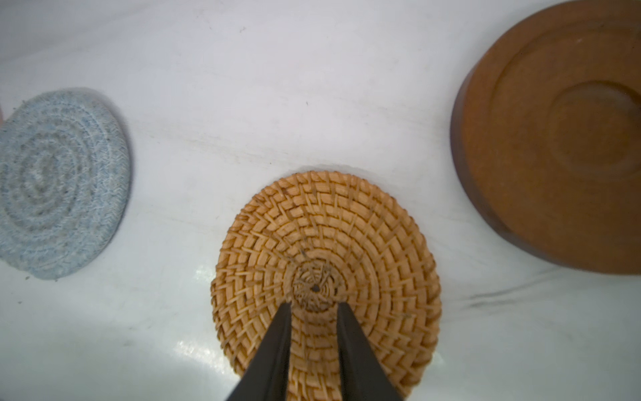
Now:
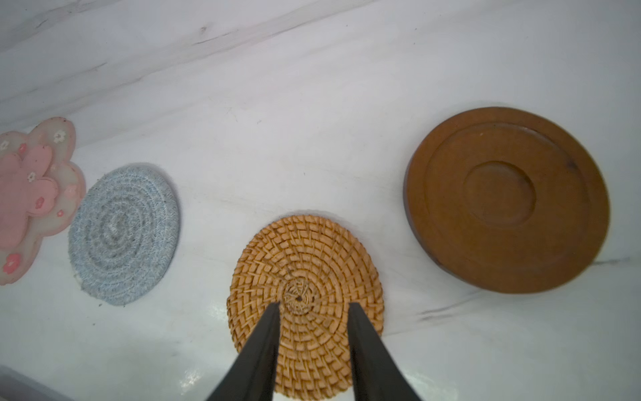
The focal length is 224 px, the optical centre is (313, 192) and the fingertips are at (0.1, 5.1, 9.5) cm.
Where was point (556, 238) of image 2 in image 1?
out of view
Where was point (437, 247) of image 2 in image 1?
[504, 206]
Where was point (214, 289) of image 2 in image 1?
[180, 259]
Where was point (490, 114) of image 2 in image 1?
[598, 7]
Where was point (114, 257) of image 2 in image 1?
[40, 215]
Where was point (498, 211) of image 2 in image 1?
[596, 156]
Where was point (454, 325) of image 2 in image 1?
[516, 314]
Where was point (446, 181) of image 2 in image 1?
[520, 111]
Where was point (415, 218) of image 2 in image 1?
[474, 164]
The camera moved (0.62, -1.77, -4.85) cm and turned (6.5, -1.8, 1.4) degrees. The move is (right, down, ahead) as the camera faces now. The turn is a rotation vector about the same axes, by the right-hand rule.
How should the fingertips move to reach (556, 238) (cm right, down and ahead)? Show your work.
In image 1: out of view, so can't triangulate
Estimated depth ≈ 13.1 cm
Right of the camera = (x − centre x) × depth / focal length = (556 − 313) × 13.1 / 224 = 14.2 cm
Down from the camera = (y − centre y) × depth / focal length = (238 − 192) × 13.1 / 224 = 2.7 cm
From the fingertips = (right, down, depth) − fingertips = (14.2, 2.7, 13.1) − (0.1, 5.1, 9.5) = (14.1, -2.4, 3.6) cm
Between the fingers? no
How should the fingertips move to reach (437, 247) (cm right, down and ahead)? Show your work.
In image 1: (504, 206)
Lens distortion: small
Corrected for the turn = (504, 206) rotated by (-6.5, 1.8, -1.4) degrees = (520, 228)
Parallax in x = 520 − 437 = 83 px
Pixels from centre = 520 − 313 = 207 px
Depth = (focal length × move right − pixels from centre × move ahead) / parallax = (224 × 0.62 − 207 × (-4.85)) / 83 = (138.88 − (-1003.95)) / 83 = 1142.83 / 83 = 13.8 cm
Right of the camera ≈ 7.7 cm
Down from the camera ≈ 3.1 cm
From the fingertips = (right, down, depth) − fingertips = (7.7, 3.1, 13.8) − (0.1, 5.1, 9.5) = (7.6, -2.0, 4.3) cm
Between the fingers? no
